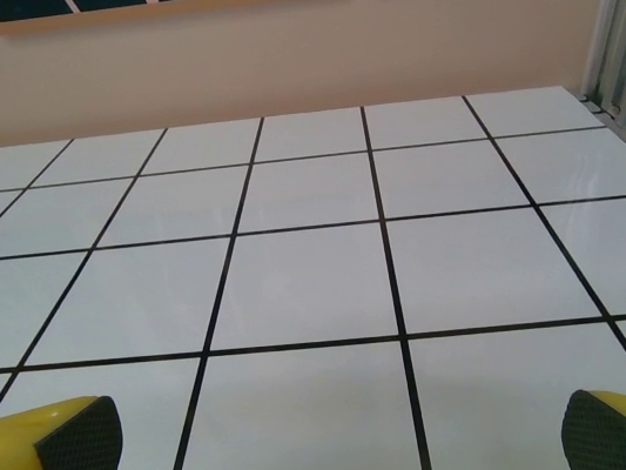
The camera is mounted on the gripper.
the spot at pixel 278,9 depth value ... 44 centimetres.
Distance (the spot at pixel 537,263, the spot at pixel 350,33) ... 30 centimetres.
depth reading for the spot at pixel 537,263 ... 26 centimetres.
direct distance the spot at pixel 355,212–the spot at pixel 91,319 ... 18 centimetres.
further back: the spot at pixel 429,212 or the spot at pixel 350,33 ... The spot at pixel 350,33.
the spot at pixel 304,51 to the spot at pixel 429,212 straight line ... 24 centimetres.
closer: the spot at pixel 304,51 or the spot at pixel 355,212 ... The spot at pixel 355,212.
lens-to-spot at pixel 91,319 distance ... 27 centimetres.
